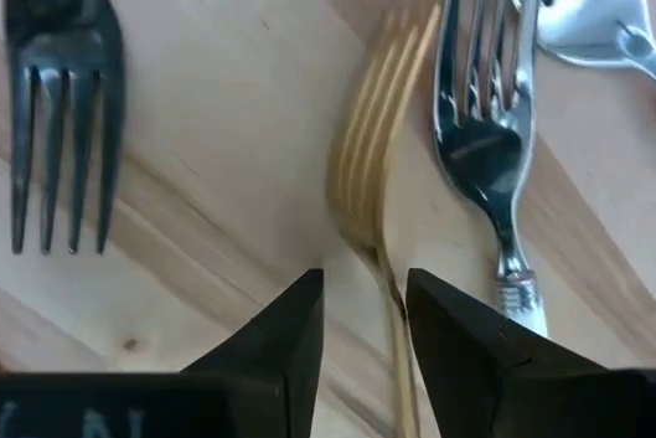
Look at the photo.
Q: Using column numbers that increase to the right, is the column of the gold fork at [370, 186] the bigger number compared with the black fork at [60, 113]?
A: Yes.
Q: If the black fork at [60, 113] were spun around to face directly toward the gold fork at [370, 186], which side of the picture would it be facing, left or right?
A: Right.
